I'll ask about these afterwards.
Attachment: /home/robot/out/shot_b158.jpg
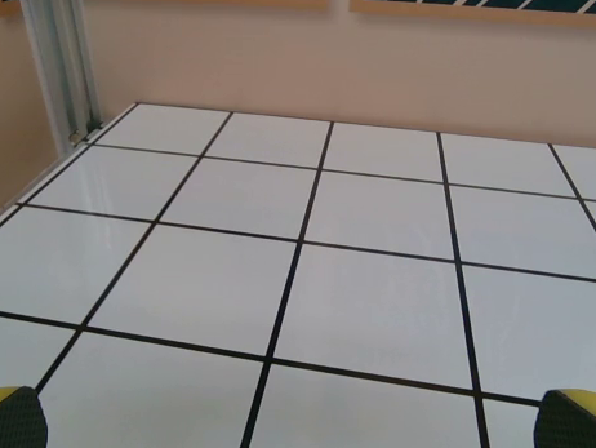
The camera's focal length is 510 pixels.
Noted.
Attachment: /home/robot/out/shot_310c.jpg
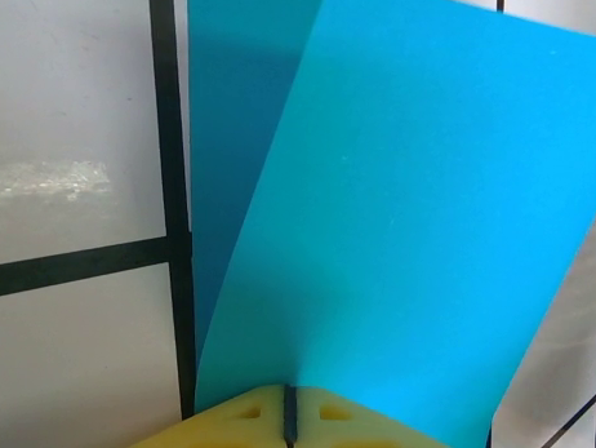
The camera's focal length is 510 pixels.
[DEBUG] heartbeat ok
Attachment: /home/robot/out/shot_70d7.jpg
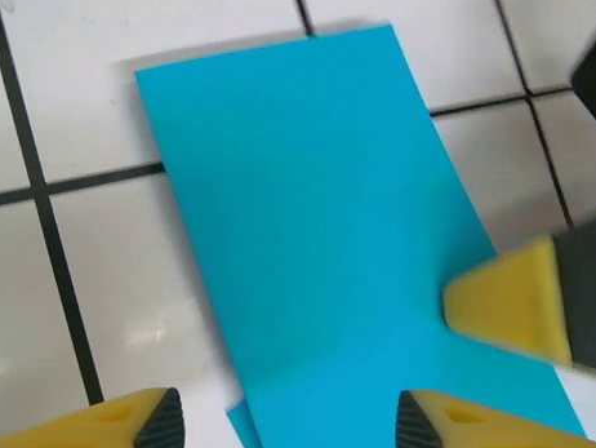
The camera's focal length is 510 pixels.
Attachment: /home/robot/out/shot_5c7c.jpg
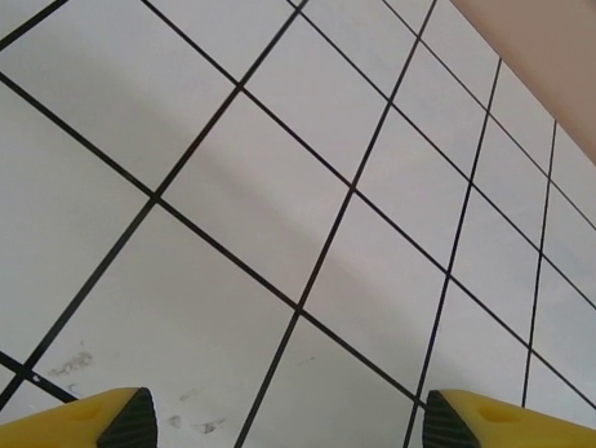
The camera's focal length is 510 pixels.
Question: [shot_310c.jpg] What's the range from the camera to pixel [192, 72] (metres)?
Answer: 0.077 m.

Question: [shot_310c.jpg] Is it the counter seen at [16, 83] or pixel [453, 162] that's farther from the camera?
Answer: Pixel [453, 162].

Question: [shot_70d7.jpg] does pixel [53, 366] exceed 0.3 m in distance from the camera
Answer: Nope.

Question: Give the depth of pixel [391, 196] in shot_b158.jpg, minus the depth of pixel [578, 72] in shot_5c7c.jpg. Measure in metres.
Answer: -0.163 m.

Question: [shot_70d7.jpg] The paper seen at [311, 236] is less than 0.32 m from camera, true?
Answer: Yep.

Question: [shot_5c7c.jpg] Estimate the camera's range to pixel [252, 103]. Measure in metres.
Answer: 0.319 m.

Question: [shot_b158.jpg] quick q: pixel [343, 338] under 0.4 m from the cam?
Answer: Yep.

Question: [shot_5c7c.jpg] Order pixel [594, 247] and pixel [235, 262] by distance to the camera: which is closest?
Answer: Pixel [235, 262].

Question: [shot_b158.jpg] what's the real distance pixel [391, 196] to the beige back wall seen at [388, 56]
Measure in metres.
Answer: 0.149 m.

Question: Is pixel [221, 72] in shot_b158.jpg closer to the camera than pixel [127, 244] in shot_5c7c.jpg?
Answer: Nope.

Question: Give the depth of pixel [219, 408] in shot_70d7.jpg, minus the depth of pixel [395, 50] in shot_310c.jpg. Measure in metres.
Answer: 0.074 m.

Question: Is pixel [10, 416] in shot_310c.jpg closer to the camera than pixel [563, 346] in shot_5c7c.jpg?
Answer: Yep.

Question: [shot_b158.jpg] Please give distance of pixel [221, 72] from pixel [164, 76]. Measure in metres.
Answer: 0.058 m.

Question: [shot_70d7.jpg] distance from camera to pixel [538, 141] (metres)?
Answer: 0.225 m.

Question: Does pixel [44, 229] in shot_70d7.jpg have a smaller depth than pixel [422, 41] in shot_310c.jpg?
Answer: Nope.

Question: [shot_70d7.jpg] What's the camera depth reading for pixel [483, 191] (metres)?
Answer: 0.207 m.

